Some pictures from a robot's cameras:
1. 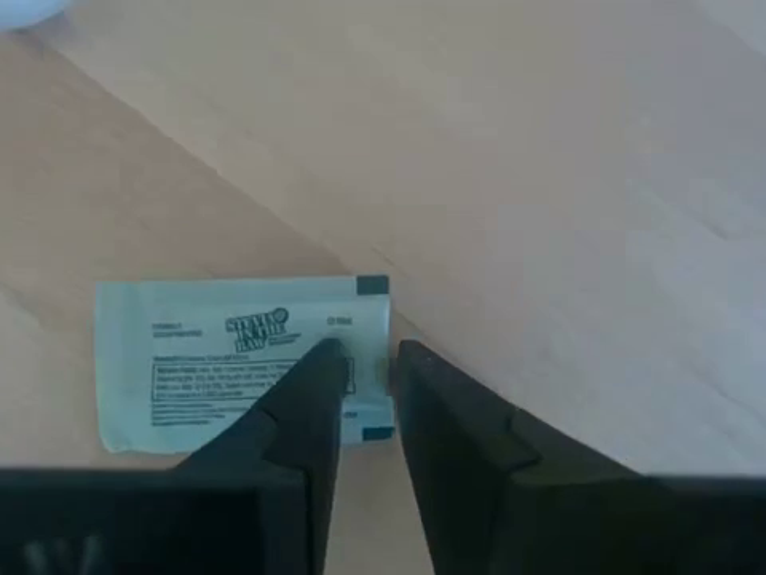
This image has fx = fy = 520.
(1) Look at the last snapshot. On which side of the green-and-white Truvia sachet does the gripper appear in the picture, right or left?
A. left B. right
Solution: B
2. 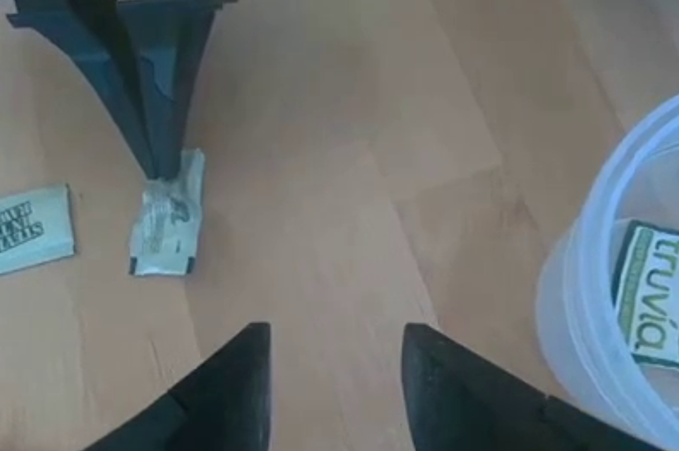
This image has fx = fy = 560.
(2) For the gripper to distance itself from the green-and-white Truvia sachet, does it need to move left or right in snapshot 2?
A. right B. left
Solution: B
